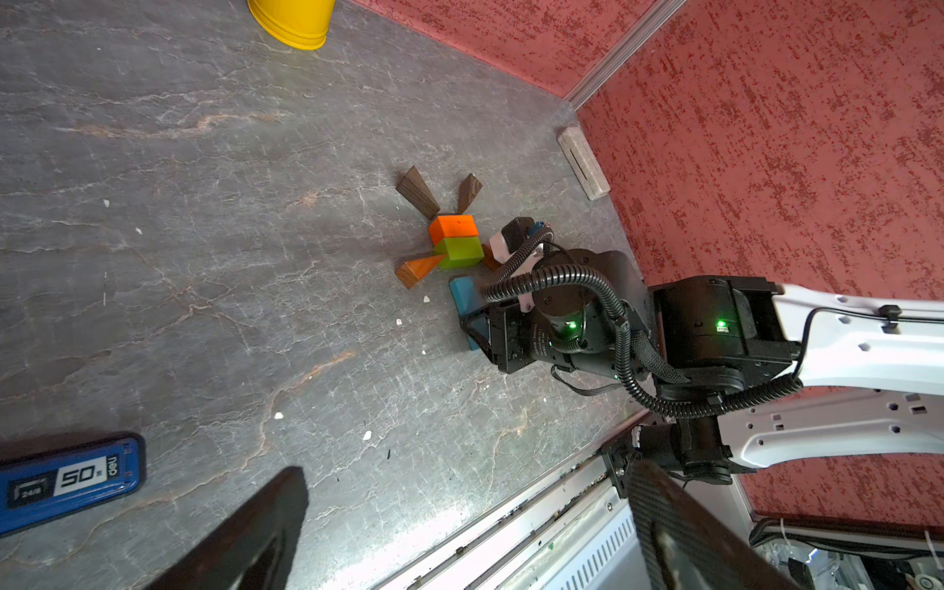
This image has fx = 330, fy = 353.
Distance the end effector must still advance to draw level with the small orange block @ (450, 226)? Report lengths in mm. No need to be exact.
365 mm

I need the approach-axis distance from the fingertips to the lime-green block @ (463, 252). Report lengths in mm. No need to be exact.
348 mm

Is the small orange block @ (450, 226) located at the right of the gripper, in this picture? True or false?
false

Hey, is the hand aimed at the lime-green block @ (463, 252) to within about 30 mm? True or false?
false

